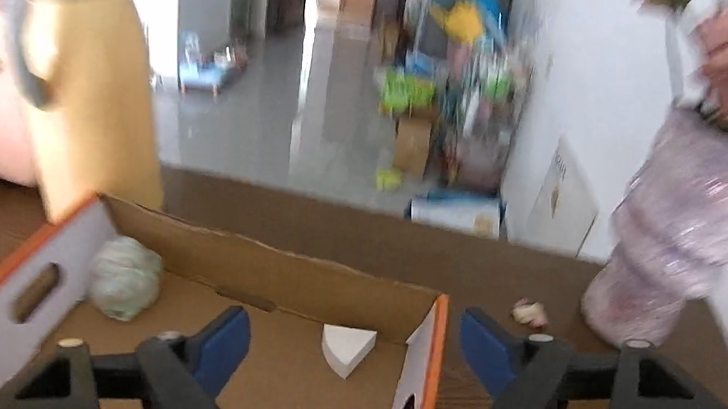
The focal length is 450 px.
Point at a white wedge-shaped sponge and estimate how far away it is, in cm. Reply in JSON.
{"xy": [348, 347], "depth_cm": 34.1}
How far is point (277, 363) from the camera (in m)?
0.34
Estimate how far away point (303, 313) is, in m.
0.38
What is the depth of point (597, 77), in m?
1.10
